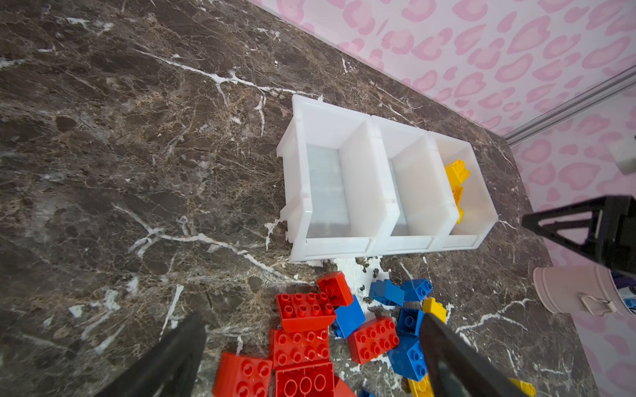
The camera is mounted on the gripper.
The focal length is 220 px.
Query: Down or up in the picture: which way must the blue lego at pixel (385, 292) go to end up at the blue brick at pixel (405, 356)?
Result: down
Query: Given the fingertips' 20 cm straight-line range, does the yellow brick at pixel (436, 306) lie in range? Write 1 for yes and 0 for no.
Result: 0
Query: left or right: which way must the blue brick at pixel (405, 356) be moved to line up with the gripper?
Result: left
